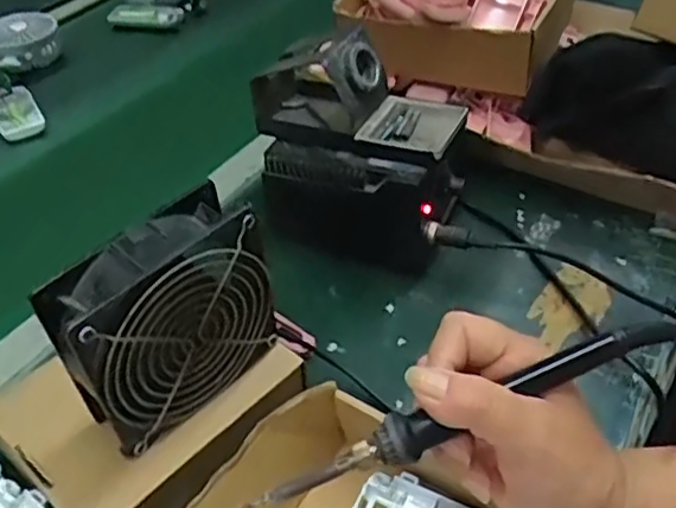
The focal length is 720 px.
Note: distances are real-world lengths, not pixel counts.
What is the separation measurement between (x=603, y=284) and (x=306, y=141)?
0.261 metres

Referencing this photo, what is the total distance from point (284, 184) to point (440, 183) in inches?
5.01

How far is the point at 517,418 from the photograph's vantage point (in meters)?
0.304

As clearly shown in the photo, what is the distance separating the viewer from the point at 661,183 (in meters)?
0.590

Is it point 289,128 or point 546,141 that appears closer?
point 289,128

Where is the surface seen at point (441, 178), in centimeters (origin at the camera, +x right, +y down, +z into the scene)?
(8.4, -6.1, 58.3)

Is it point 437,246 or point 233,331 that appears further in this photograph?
point 437,246

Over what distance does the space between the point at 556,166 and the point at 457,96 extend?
17.1cm

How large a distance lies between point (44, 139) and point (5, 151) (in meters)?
0.043

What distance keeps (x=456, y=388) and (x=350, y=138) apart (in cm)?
29.8

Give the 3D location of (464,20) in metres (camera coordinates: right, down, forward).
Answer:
(0.124, -0.229, 0.705)

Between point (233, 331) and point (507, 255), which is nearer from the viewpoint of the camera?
point (233, 331)

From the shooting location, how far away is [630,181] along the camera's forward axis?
610 millimetres

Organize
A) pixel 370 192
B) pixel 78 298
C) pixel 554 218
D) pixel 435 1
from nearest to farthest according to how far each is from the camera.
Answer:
1. pixel 78 298
2. pixel 370 192
3. pixel 554 218
4. pixel 435 1

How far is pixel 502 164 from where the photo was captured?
669 mm

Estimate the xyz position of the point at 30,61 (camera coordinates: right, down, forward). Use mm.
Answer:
(-378, -236, 880)

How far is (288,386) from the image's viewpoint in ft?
1.504

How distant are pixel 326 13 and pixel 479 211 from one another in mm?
278

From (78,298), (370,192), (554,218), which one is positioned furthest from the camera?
(554,218)

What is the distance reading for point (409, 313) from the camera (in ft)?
1.843

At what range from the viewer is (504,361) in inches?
13.12

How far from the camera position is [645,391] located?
0.496 metres

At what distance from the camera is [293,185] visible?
22.95 inches
